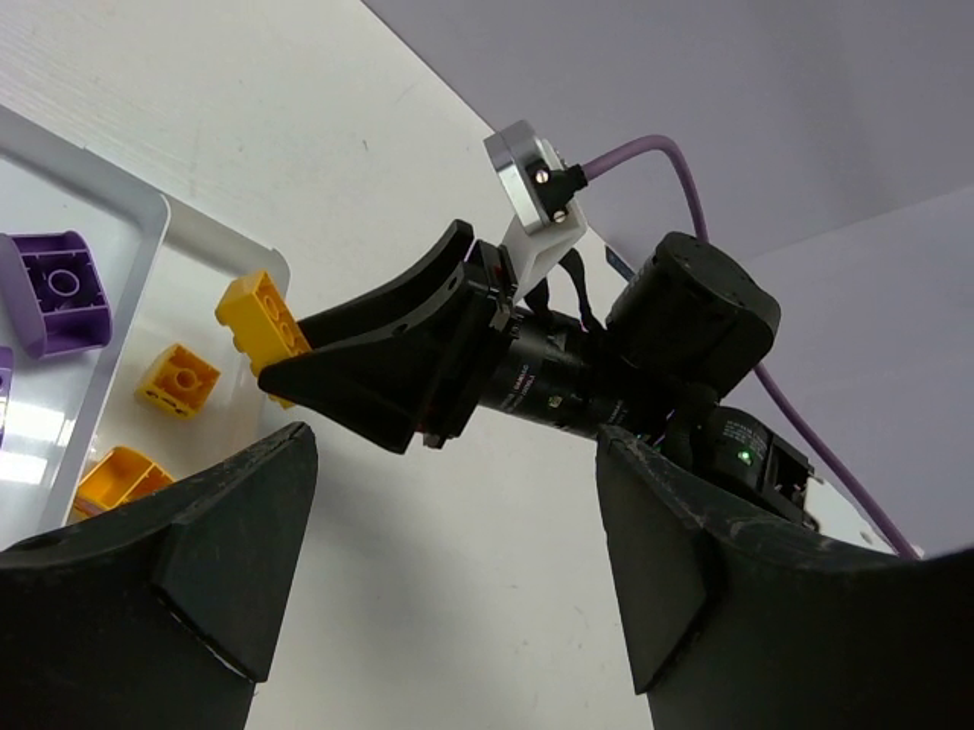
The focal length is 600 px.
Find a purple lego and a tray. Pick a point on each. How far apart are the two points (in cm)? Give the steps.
Purple lego: pixel (52, 289), depth ≈ 28.8 cm
Tray: pixel (58, 189), depth ≈ 33.9 cm
Offset in the image plane ≈ 7.3 cm
Depth offset = 33.9 − 28.8 = 5.1 cm
Total distance = √(offset in the image plane² + depth offset²) = √(7.3² + 5.1²) = 8.9 cm
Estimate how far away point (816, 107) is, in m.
0.702
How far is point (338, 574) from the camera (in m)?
0.427
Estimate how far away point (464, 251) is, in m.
0.308
